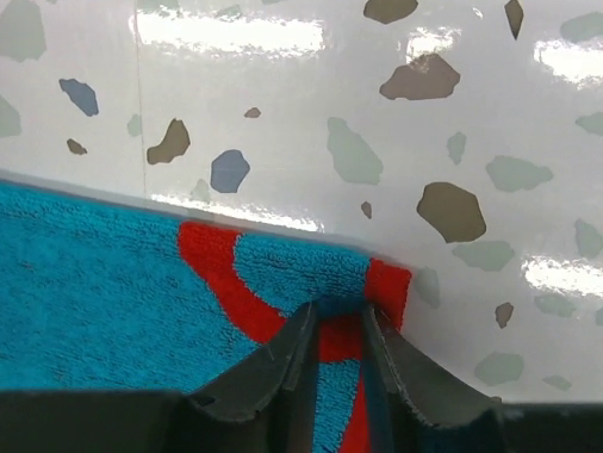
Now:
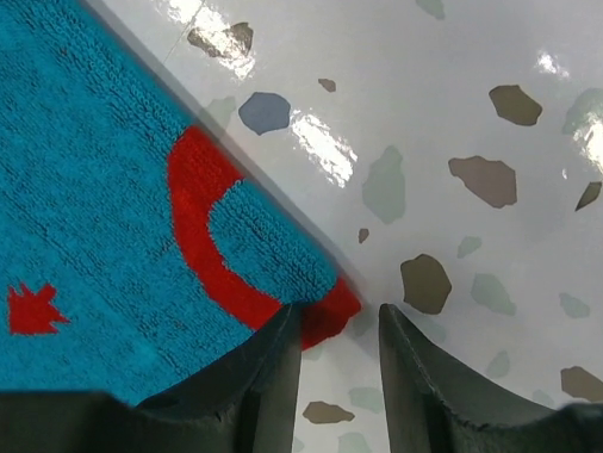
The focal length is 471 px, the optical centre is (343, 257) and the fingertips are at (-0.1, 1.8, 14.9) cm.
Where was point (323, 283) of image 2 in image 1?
[357, 269]
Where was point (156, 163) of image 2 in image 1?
[180, 266]
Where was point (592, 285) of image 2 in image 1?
[597, 87]
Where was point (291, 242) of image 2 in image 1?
[308, 254]
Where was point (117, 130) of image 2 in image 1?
[142, 261]
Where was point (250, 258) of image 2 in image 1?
[293, 289]
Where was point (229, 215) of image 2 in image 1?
[248, 266]
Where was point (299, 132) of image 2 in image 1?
[260, 165]
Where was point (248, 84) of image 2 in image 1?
[204, 160]
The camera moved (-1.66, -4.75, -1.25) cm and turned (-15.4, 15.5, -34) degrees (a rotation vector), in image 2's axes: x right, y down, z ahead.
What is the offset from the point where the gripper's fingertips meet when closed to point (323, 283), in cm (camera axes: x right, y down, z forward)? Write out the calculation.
Same point in image 1: (357, 269)
Lens distortion: small
Corrected for the turn = (357, 269) rotated by (15.4, -15.5, 34) degrees = (262, 113)
Shift in y = 113 - 283 = -170 px
Pixels from centre = 113 - 257 = -144 px
Depth = (focal length · move down - pixels from centre · move ahead) / shift = (471 · (-4.75) - (-144) · (-1.25)) / (-170) = (-2237.25 - 180) / (-170) = -2417.25 / (-170) = 14.2 cm
Right of the camera = (x - centre x) · depth / focal length = (323 - 343) · 14.2 / 471 = -0.6 cm
Down from the camera = (y - centre y) · depth / focal length = (283 - 257) · 14.2 / 471 = 0.8 cm
From the fingertips = (right, down, depth) - fingertips = (-0.6, 0.8, 14.2) - (-0.1, 1.8, 14.9) = (-0.5, -1.0, -0.7) cm
Would the fingertips close on that exact spot? maybe
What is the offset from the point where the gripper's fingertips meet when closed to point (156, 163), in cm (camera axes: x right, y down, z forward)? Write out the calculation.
Same point in image 1: (180, 266)
Lens distortion: small
Corrected for the turn = (180, 266) rotated by (15.4, -15.5, 34) degrees = (80, -22)
Shift in y = -22 - 163 = -185 px
Pixels from centre = -22 - 257 = -279 px
Depth = (focal length · move down - pixels from centre · move ahead) / shift = (471 · (-4.75) - (-279) · (-1.25)) / (-185) = (-2237.25 - 348.75) / (-185) = -2586 / (-185) = 14.0 cm
Right of the camera = (x - centre x) · depth / focal length = (156 - 343) · 14.0 / 471 = -5.6 cm
Down from the camera = (y - centre y) · depth / focal length = (163 - 257) · 14.0 / 471 = -2.8 cm
From the fingertips = (right, down, depth) - fingertips = (-5.6, -2.8, 14.0) - (-0.1, 1.8, 14.9) = (-5.5, -4.6, -0.9) cm
Would the fingertips close on that exact spot? no
